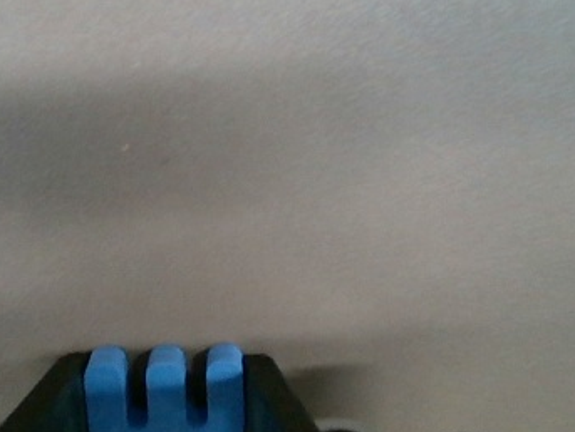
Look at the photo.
Q1. What's the range from the camera to point [242, 255]? [centimetres] Just the number.
A1. 14.7

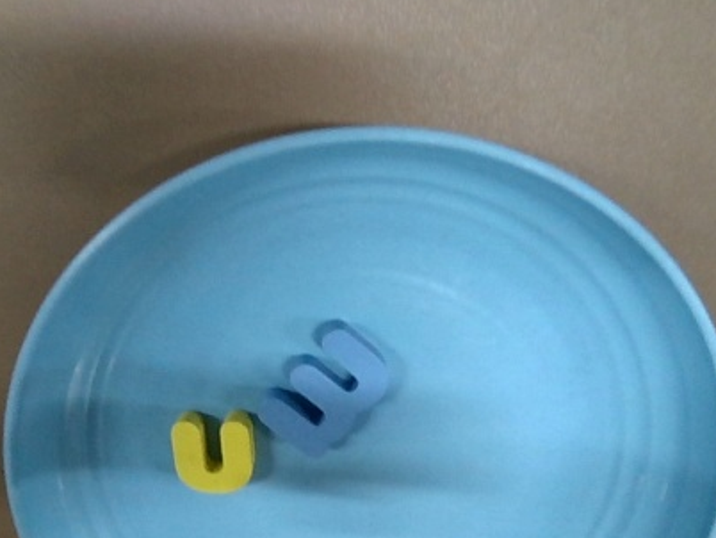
Q2. What's the range from the camera to the yellow letter at [214, 478]? [centimetres] Just the number.
A2. 19.3

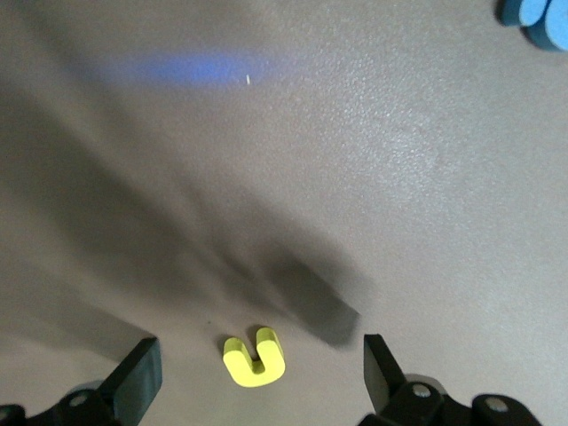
Q3. What's the range from the camera to point [255, 237]? [centimetres] Just the number.
A3. 12.7

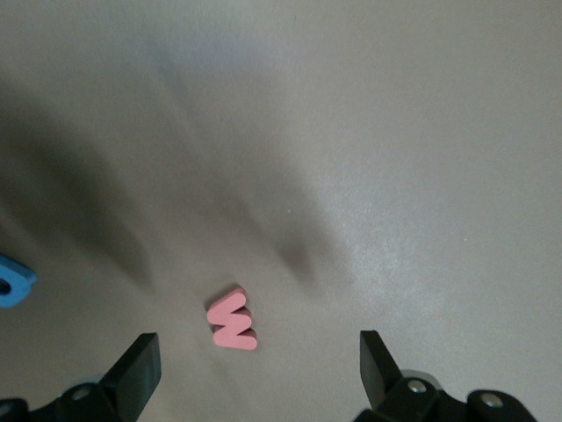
Q4. What's the range from the camera to point [356, 69]? [centimetres] Just the number.
A4. 17.8

